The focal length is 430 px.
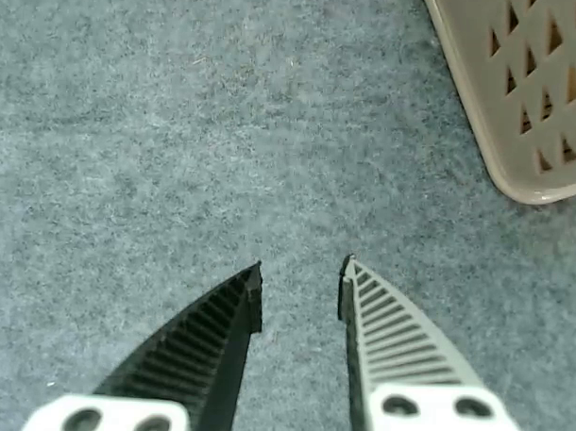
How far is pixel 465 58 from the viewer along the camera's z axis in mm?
191

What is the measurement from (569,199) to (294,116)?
0.408ft

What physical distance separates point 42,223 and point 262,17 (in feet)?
0.474

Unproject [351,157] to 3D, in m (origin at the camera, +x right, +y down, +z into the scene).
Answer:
(0.029, -0.026, 0.193)

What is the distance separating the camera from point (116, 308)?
191mm

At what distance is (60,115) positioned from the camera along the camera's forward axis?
20.7 cm

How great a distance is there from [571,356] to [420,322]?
11.5 centimetres

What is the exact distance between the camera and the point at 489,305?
179 millimetres

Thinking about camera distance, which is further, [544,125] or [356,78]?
[356,78]

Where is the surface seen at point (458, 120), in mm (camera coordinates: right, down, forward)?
(76, -43, 192)

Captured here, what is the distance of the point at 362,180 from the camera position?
0.191 m

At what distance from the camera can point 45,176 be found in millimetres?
203

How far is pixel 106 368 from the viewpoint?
187 mm

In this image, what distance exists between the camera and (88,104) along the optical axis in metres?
0.207

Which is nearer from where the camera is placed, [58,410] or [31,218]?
[58,410]

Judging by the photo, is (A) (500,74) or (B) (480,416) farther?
(A) (500,74)

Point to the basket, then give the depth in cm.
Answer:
(513, 99), 16.7 cm

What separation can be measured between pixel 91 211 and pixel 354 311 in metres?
0.145
